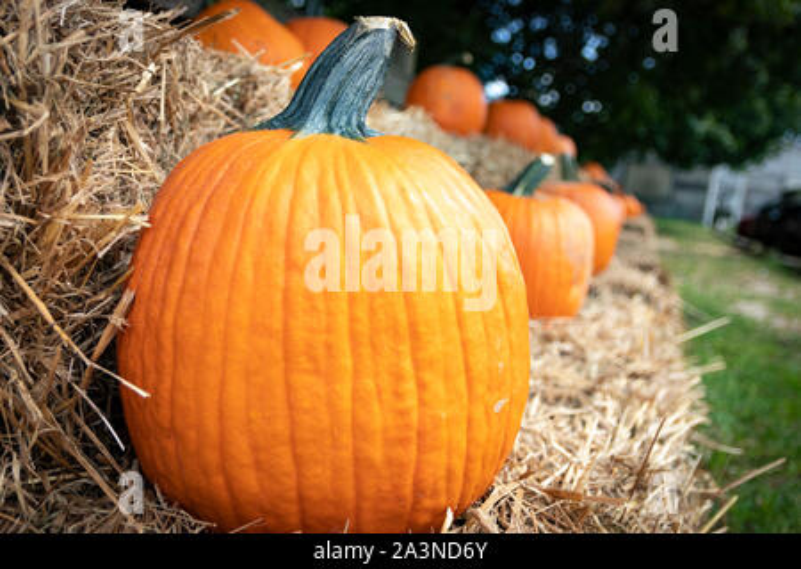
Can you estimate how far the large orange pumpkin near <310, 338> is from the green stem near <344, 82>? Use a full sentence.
A string stretched from the green stem near <344, 82> to the large orange pumpkin near <310, 338> would measure 19.2cm.
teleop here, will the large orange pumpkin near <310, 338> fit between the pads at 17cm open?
no
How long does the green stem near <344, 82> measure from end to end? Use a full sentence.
A ruler laid along the green stem near <344, 82> would read about 11.1cm.
